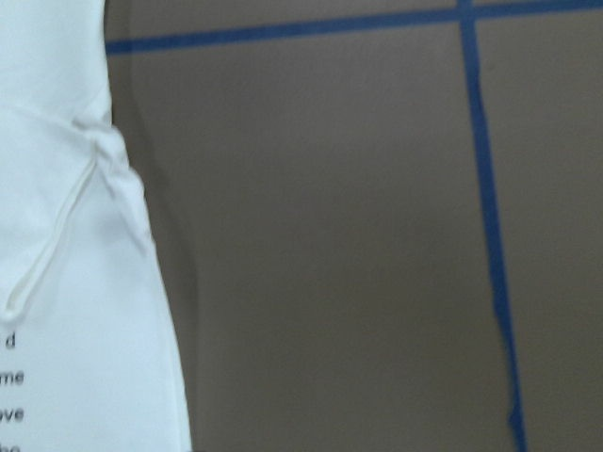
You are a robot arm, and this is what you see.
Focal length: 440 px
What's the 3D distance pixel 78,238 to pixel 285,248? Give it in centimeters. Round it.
13 centimeters
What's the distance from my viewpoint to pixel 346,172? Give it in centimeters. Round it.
27 centimeters
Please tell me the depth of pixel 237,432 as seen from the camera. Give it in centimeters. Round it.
26 centimeters
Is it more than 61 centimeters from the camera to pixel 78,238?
no
